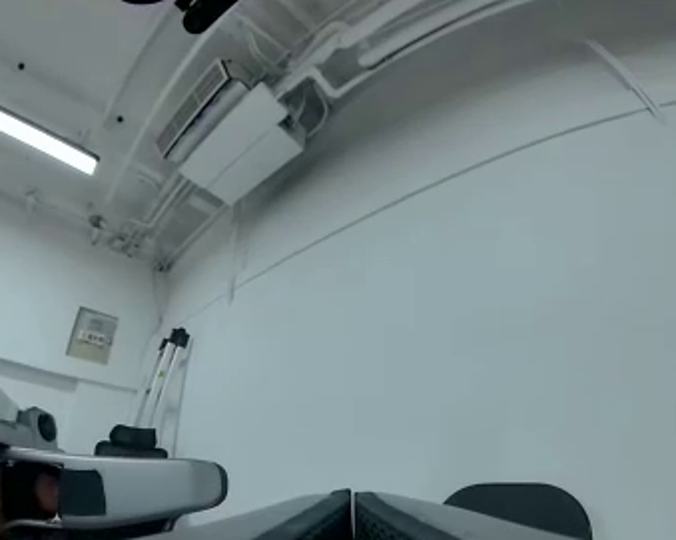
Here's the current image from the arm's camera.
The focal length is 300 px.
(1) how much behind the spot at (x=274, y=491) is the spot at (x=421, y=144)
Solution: Approximately 35.2 centimetres.
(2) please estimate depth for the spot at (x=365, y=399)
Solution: Around 100.5 centimetres.
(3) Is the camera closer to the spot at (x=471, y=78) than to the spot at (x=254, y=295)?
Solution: yes
